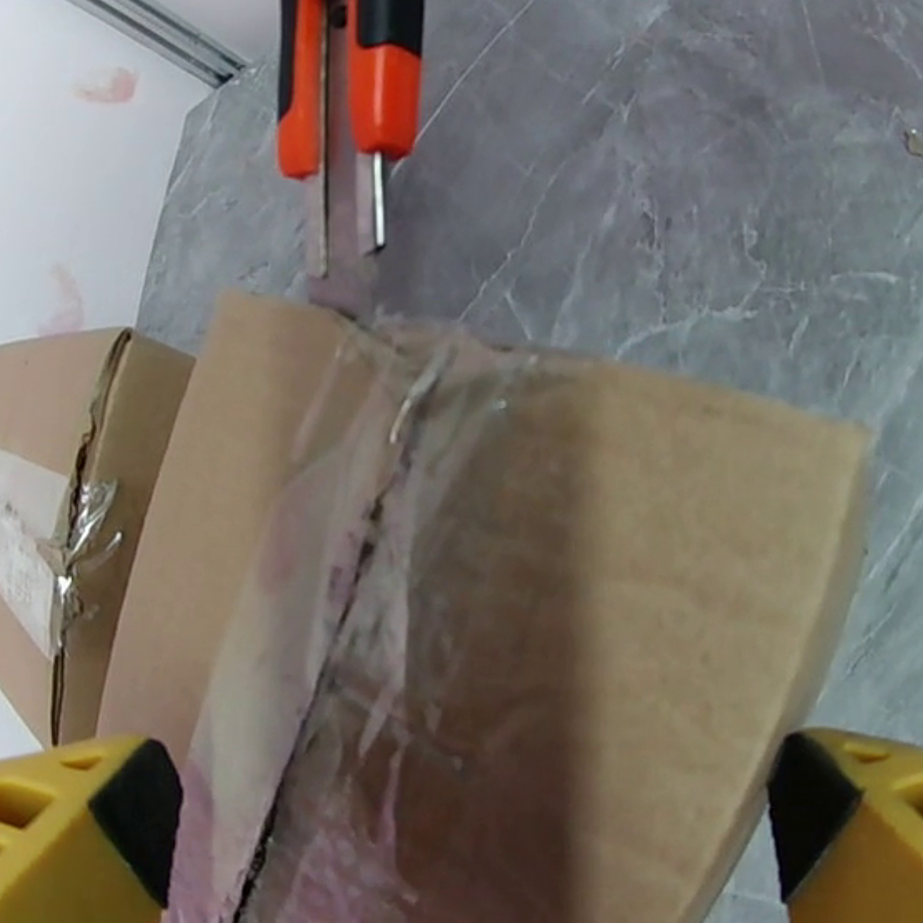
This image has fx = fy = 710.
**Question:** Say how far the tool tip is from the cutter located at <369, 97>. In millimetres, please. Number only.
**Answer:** 112

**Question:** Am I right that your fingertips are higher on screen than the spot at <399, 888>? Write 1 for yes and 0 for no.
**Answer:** 1

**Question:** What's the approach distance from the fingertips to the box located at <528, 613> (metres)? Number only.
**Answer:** 0.011

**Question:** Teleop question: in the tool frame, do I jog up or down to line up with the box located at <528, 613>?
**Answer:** up

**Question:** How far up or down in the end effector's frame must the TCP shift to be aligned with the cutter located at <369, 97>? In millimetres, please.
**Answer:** 85 up

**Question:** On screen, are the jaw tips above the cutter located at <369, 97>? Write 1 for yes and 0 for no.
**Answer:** 0

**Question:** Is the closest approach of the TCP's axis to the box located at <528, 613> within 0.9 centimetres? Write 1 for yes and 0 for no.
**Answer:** 0

